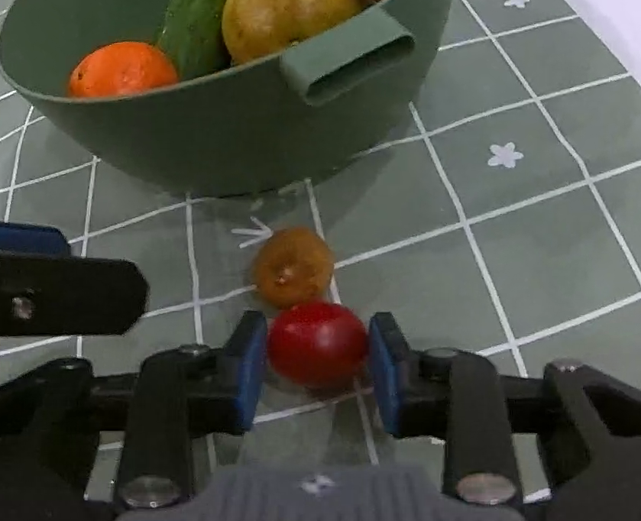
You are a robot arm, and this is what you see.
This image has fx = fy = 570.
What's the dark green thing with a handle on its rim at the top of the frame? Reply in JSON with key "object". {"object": "bowl"}
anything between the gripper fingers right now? Yes, a shiny red round item that looks like a small tomato is between the fingertips.
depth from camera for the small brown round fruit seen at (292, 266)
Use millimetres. 179
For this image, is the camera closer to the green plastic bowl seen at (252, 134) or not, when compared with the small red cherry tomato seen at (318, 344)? No.
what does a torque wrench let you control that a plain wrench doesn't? How tightly a fastener is turned
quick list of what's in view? A green bowl with some produce in it, a small brown round fruit, a shiny red round item, black gripper parts and a grey cloth with a white grid and flowers.
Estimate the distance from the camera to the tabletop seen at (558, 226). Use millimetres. 187
